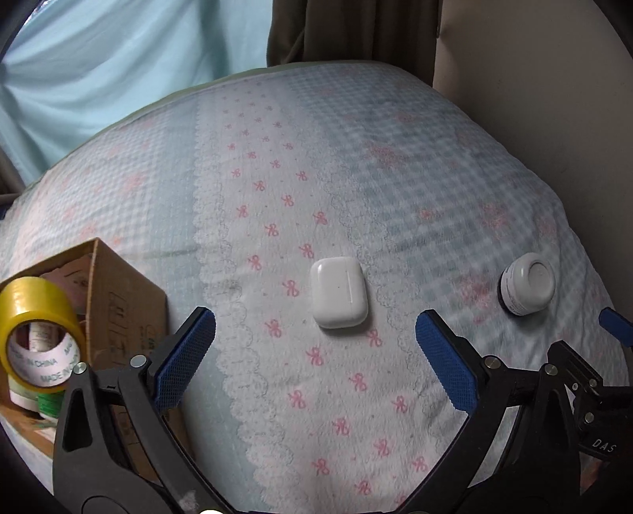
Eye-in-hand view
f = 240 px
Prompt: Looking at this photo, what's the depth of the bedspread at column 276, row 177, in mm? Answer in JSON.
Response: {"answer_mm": 256}

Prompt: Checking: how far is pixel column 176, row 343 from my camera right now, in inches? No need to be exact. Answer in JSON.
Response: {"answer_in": 3}

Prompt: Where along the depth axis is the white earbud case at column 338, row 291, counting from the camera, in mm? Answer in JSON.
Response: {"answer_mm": 175}

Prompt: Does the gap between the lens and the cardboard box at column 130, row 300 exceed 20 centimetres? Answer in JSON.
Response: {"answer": false}

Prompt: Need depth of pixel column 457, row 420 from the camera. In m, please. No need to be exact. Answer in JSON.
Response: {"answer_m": 0.13}

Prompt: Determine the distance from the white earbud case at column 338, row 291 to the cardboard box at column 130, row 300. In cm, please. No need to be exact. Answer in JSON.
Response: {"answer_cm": 16}

